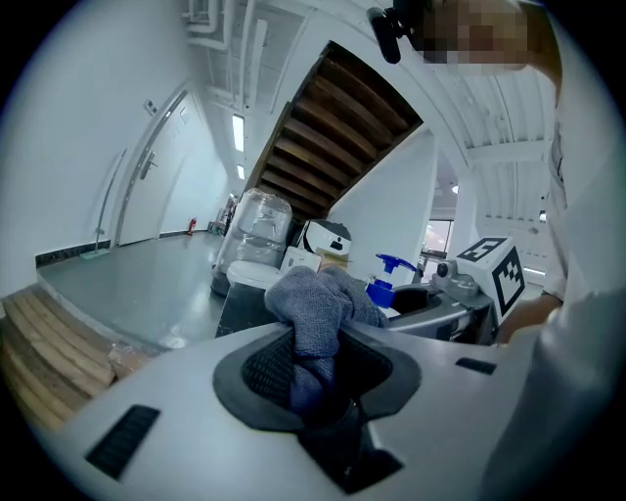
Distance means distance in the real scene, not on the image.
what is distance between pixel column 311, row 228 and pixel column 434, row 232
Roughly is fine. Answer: 6.6 m
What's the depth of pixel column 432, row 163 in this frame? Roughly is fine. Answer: 1.1 m
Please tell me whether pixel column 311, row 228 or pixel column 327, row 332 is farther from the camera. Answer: pixel column 311, row 228
